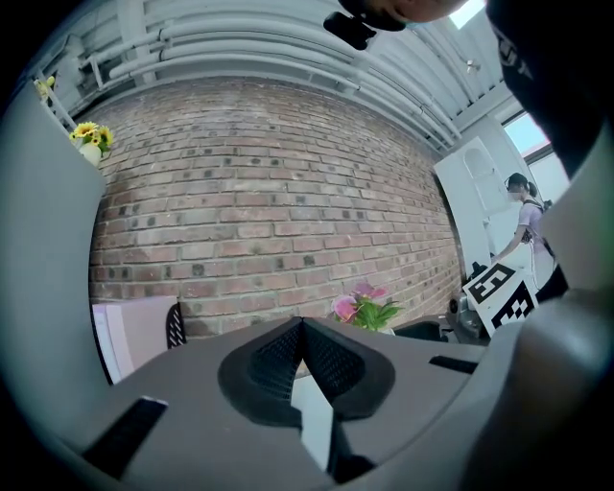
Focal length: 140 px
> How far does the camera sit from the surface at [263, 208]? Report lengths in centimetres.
Somewhere near 48.9 centimetres.
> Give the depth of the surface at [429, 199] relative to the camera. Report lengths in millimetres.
Around 961 millimetres.
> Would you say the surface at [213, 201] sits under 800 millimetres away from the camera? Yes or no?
yes
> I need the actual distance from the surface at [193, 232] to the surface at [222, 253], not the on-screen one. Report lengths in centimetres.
I get 12.2 centimetres.
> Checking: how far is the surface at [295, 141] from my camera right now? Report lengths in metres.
Its depth is about 0.613 metres.
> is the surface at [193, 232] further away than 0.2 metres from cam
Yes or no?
yes
